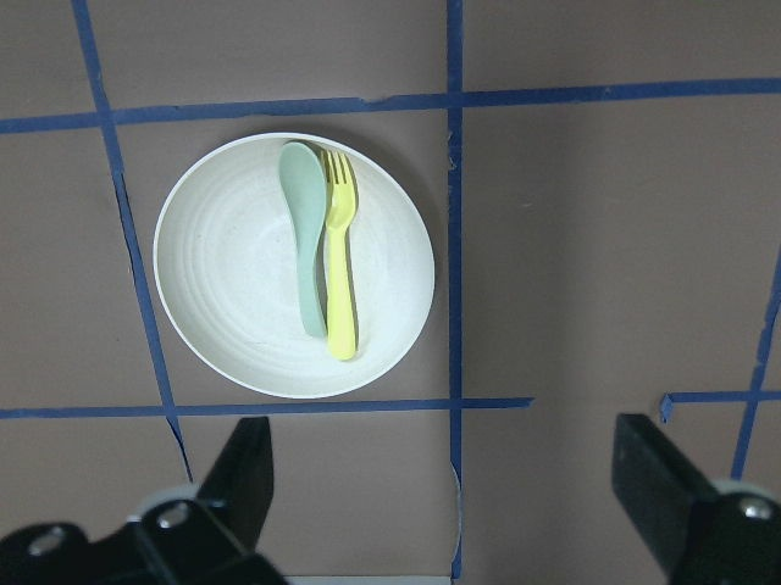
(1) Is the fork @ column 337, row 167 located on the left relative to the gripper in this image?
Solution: yes
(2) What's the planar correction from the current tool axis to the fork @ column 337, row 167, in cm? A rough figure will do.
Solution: 6 centimetres to the left; 7 centimetres up
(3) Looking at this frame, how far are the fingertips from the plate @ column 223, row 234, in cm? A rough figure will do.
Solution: 31 centimetres
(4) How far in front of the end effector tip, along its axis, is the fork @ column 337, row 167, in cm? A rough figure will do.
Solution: 25 centimetres
